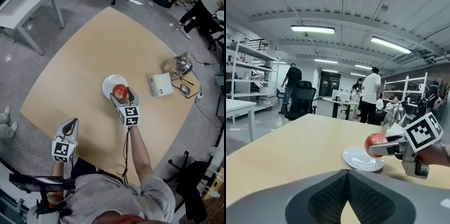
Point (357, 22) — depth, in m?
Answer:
2.10 meters
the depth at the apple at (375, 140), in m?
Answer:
0.30 meters
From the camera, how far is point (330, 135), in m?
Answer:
0.55 meters
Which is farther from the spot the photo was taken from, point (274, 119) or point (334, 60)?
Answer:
point (334, 60)
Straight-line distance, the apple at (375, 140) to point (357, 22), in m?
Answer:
2.85 meters
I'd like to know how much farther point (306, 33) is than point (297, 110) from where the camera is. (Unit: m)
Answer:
0.52 meters
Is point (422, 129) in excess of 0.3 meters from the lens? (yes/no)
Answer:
no
